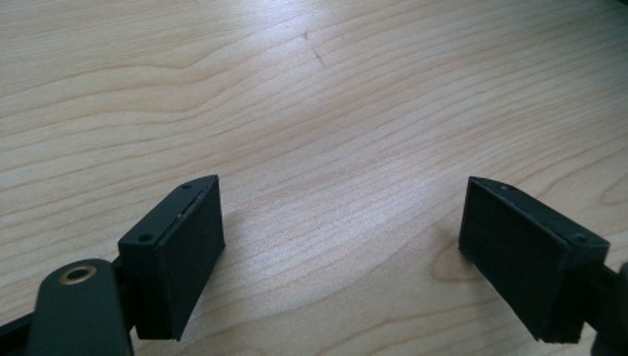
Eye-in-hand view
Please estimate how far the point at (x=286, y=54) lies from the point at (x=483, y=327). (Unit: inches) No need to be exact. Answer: Close to 5 in.
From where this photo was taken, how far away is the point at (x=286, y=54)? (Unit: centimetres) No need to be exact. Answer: Maybe 15 cm.
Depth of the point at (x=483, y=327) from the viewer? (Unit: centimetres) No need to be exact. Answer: 9 cm, roughly.
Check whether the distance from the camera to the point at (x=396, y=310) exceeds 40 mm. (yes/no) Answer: Yes.
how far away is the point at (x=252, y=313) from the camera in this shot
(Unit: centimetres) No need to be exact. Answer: About 9 cm.
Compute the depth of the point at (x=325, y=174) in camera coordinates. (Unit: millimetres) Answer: Close to 117 mm.
